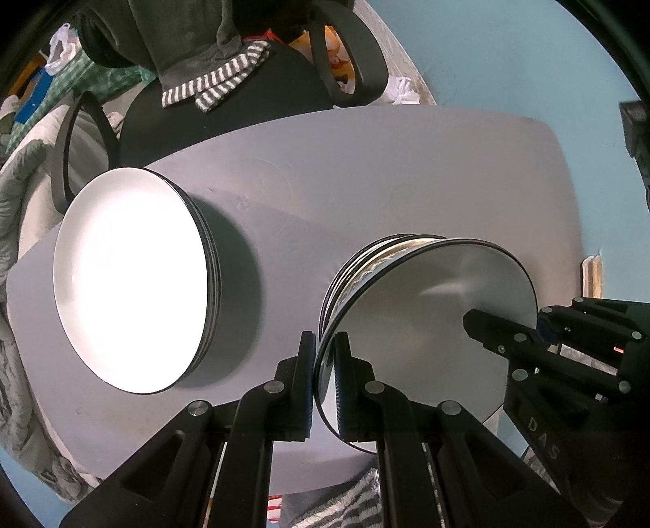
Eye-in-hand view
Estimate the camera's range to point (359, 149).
0.193 metres
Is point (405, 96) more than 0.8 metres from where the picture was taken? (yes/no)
no
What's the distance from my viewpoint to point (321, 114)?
0.188 metres
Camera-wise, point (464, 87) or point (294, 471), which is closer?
point (294, 471)
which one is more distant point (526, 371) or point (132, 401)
point (132, 401)
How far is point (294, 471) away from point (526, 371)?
0.228 metres
